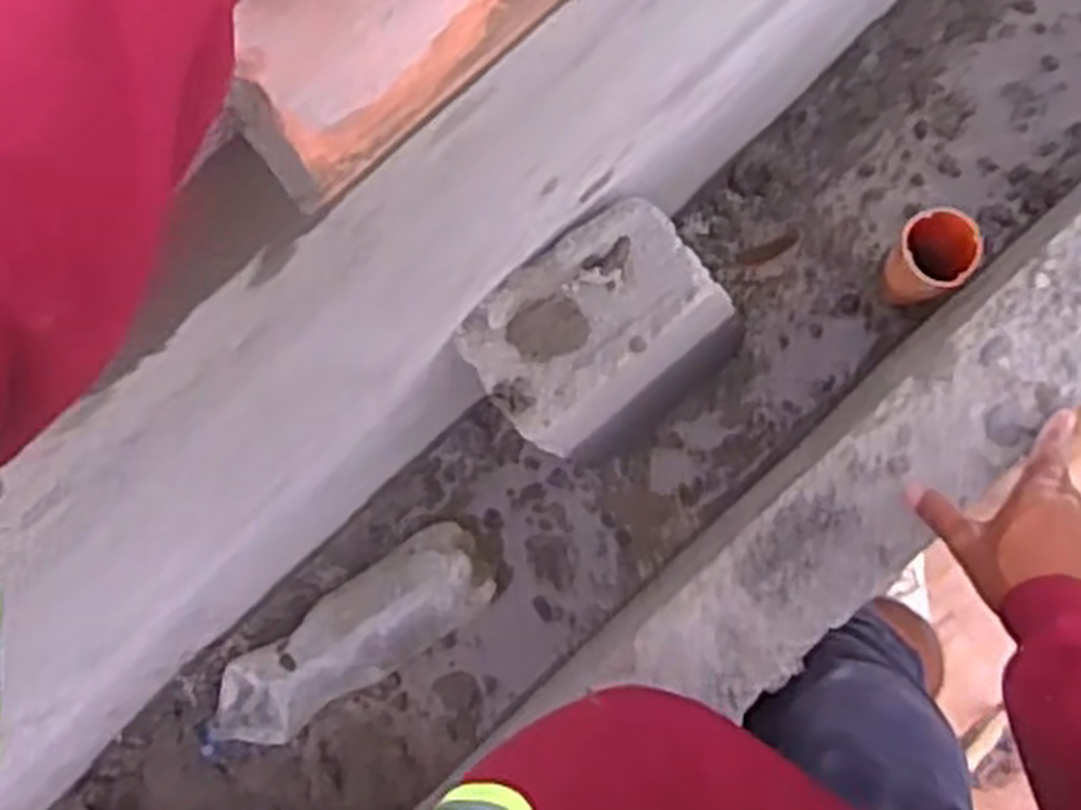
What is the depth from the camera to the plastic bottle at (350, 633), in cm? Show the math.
Edges: (206, 740), (481, 553)
Real size across the view ≈ 31.2 cm
Apparent size = √((481 - 206)² + (740 - 553)²) = 333 px
Focal length ≈ 1120 px
Depth = focal length · real size / apparent size = 1120 · 31.2 / 333 = 104.9 cm
